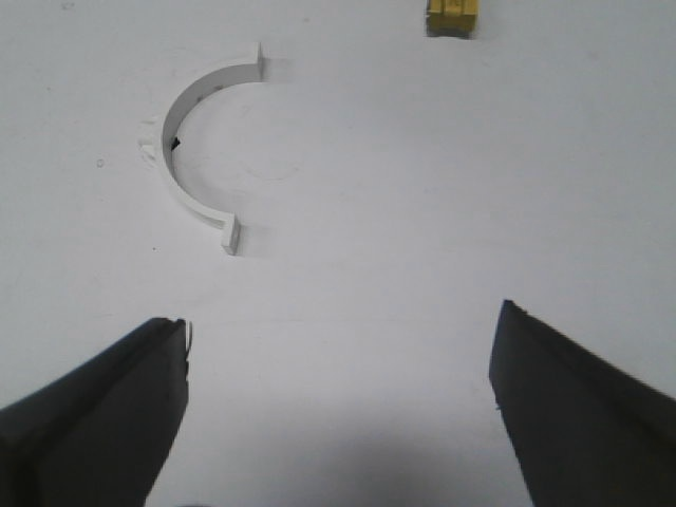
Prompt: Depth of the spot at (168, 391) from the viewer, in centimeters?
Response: 10.1 cm

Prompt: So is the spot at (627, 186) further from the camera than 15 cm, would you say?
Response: yep

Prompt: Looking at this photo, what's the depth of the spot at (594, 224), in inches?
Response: 13.2 in

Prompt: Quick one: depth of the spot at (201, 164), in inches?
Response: 13.9 in

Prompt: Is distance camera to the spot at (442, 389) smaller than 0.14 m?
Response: nope

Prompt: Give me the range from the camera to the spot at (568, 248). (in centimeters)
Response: 33.0 cm

